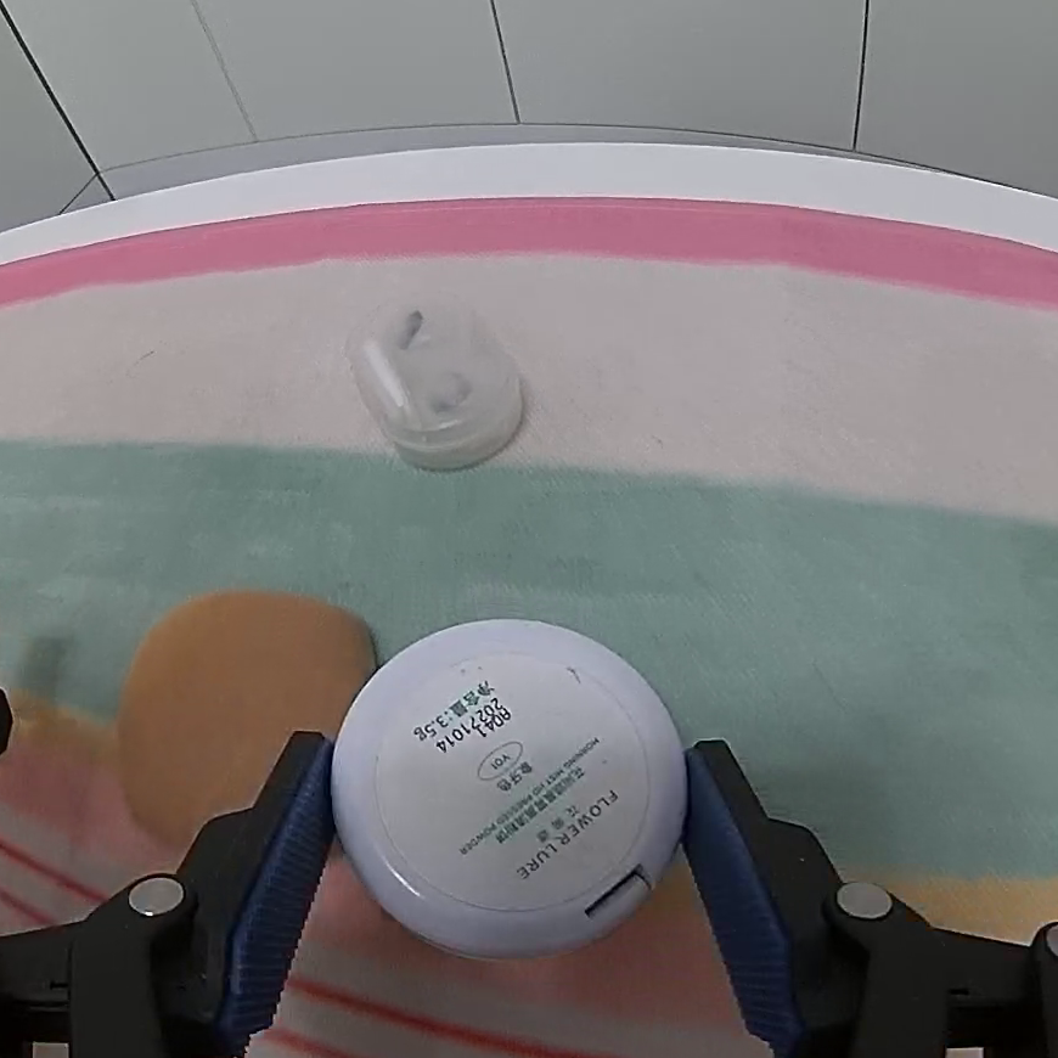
Operator: Ignore everything else; how wide is the round compact at (x=507, y=767)?
Robot: 0.055 meters
Operator: Could you work out the distance between the tan rounded sponge at (x=237, y=668) and the striped cloth at (x=893, y=493)?
Robot: 0.156 meters
Operator: Can you tell me which is farther away, the round compact at (x=507, y=767) or the tan rounded sponge?
Robot: the tan rounded sponge
